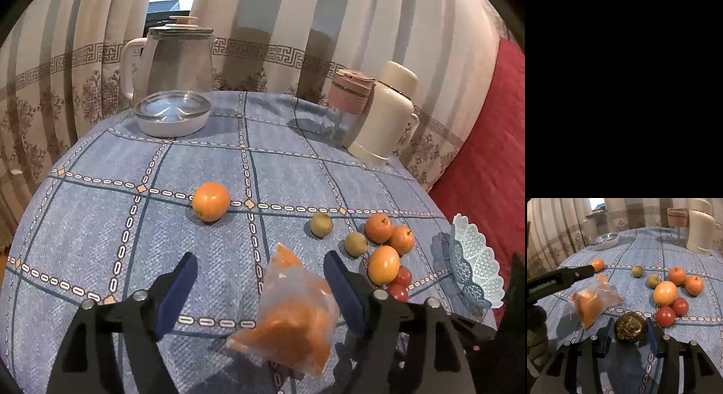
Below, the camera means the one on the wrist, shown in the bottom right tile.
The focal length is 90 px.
- depth of point (673, 335)
Use m. Tell me briefly.
- Roughly 0.112 m from the viewpoint.
- From the camera's point of view, is the dark brown fruit at (630, 327) or the bag at (592, 303) farther away? Answer in a sentence.
- The bag is farther.
- Between point (587, 308) and point (630, 223), what's closest to the camera? Tell me briefly.
- Point (587, 308), I think.
- depth from camera for point (647, 274)
Use m. Tell me briefly.
- 0.207 m.
- Tell me how far into the scene point (668, 258) sits, measured from the camera. Use m. Tell me briefly.
- Around 0.232 m.
